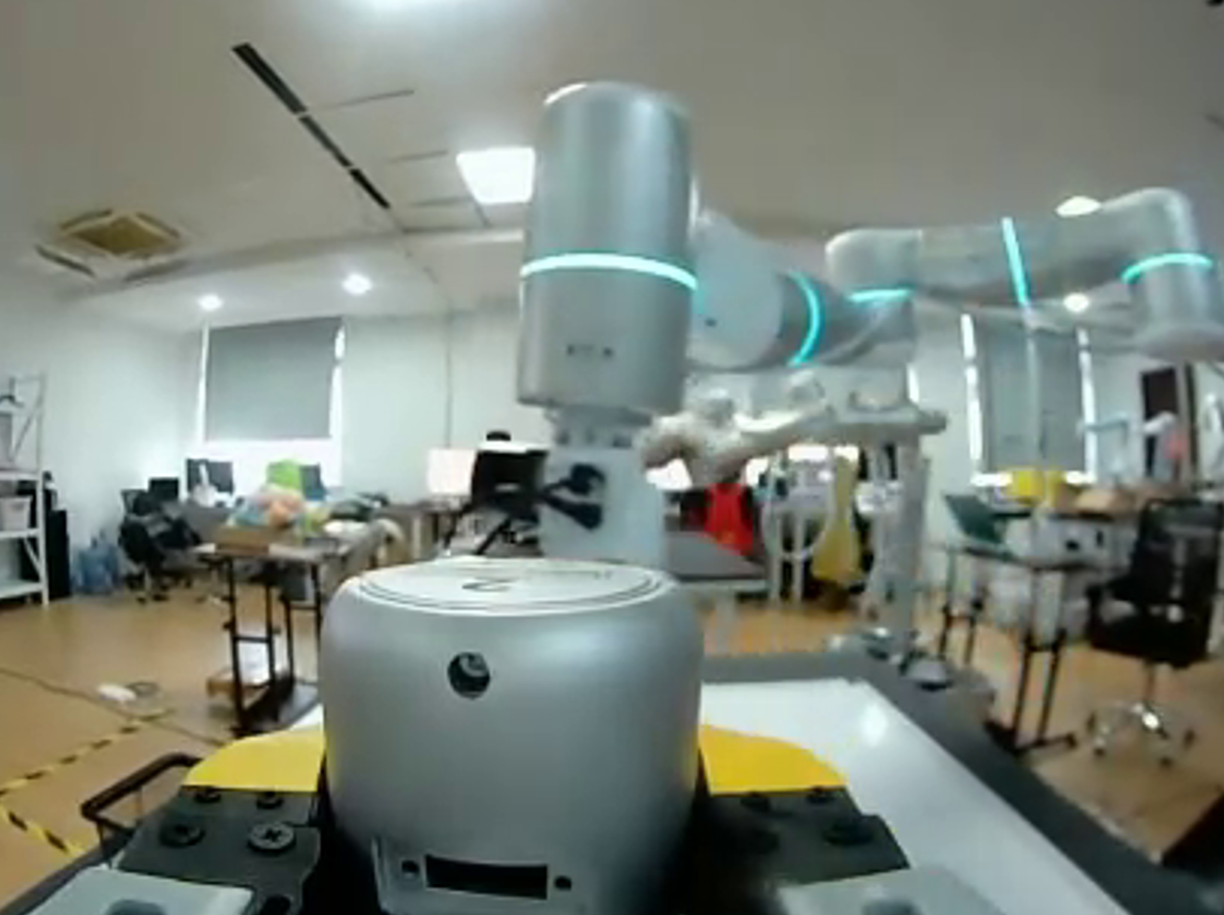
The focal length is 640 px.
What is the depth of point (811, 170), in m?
3.010
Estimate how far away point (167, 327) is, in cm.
529.1
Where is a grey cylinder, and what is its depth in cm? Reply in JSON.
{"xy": [608, 282], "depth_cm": 31.4}
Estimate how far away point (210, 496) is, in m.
5.029
